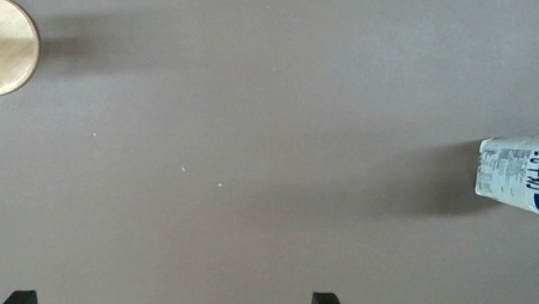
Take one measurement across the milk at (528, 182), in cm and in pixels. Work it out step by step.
Actual size ≈ 8.4 cm
Edge pixels: (528, 138), (528, 210)
Size in the image = 210 - 138 = 72 px
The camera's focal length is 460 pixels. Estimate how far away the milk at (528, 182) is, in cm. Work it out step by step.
Distance from the camera = focal length · actual size / size in the image = 460 · 8.4 / 72 = 53.7 cm
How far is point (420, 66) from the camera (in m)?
0.597
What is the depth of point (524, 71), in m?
0.597
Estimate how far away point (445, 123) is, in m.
0.605
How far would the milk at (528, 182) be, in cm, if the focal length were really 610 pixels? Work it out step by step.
Distance from the camera = focal length · actual size / size in the image = 610 · 8.4 / 72 = 71.2 cm
